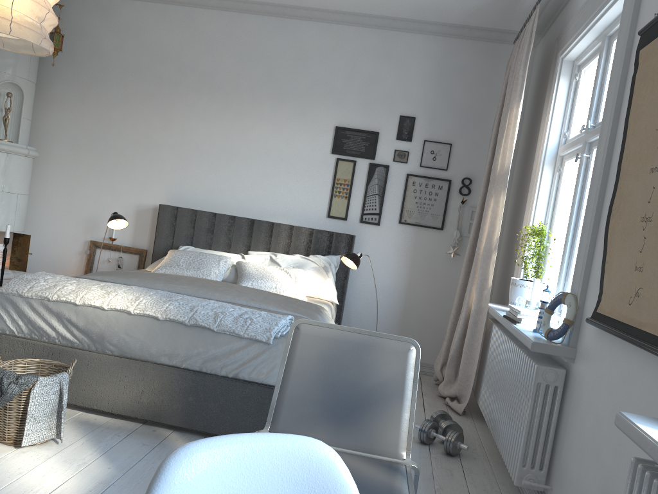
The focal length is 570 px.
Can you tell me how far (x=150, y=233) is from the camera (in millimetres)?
5005

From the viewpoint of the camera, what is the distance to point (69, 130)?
5065mm

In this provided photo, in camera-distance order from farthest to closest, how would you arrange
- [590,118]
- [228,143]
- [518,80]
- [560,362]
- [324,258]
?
[228,143], [324,258], [518,80], [590,118], [560,362]

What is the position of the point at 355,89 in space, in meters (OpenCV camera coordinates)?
(0.22, -1.39, 4.73)

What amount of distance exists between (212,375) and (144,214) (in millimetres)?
2708

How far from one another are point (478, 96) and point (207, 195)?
2406mm

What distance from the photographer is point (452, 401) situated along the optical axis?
3936mm

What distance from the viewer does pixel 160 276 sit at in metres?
3.65

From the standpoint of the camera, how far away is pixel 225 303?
9.92ft

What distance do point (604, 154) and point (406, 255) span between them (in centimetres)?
243

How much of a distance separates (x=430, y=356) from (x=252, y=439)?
163 inches

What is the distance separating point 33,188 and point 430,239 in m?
3.55

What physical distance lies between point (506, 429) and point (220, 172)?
3182mm

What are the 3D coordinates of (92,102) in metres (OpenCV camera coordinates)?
(-2.09, -1.36, 5.02)

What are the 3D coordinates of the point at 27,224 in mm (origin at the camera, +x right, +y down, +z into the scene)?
(-2728, -295, 5151)

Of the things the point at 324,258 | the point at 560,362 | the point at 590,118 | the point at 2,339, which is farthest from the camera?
the point at 324,258

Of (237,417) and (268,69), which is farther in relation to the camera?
(268,69)

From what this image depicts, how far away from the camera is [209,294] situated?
346cm

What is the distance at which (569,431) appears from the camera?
2.34 m

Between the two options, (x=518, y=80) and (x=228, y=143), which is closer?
(x=518, y=80)

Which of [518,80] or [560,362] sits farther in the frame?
[518,80]

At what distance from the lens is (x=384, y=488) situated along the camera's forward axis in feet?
4.86

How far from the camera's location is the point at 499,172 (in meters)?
3.68
